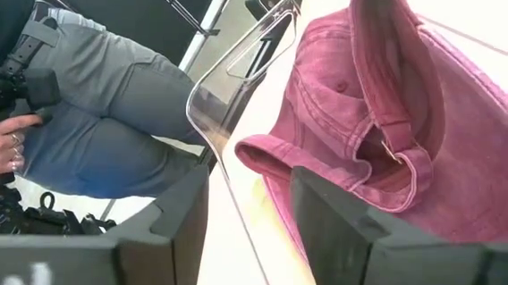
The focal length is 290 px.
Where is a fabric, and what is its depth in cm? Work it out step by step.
Location: (95, 156)
Edge pixels: (83, 194), (138, 45)
Span in pixels = √((138 − 83)² + (194 − 45)²) = 159 px
True span ≈ 42.4 cm
Depth = focal length × true span / span in pixels = 290 × 42.4 / 159 = 77.3 cm
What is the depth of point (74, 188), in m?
0.761
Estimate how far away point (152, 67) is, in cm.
75.6
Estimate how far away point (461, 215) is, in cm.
15.3
